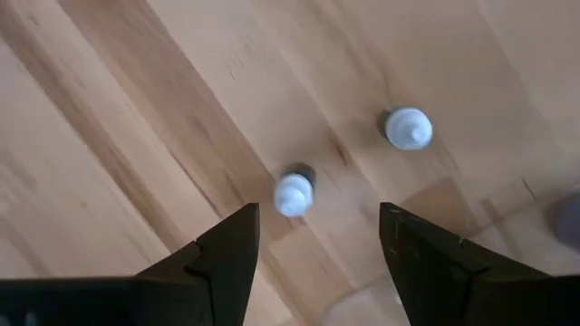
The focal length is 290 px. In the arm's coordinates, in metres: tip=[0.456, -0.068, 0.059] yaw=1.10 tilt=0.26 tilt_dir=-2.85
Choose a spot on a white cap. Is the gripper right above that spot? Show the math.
White cap: at (293, 193)
Where the gripper would land: (332, 178)
Offset right in the image ≈ -0.015 m
Offset up in the image ≈ 0.001 m
Image right, in the arm's axes = (cos(yaw), sin(yaw)) = (cos(1.10), sin(1.10)) = (0.454, 0.891)
Image up, in the arm's axes = (-sin(yaw), cos(yaw)) = (-0.891, 0.454)
Move = offset right × image right + offset up × image up = -0.015 × (0.454, 0.891) + 0.001 × (-0.891, 0.454) = (-0.008, -0.013) m
New position = tip + move = (0.456, -0.068) + (-0.008, -0.013) = (0.448, -0.081) m
Distance to move = √((-0.008)² + (-0.013)²) = 0.015 m
Lined up (within 0.02 m)? 0.015 < 0.02, so yes
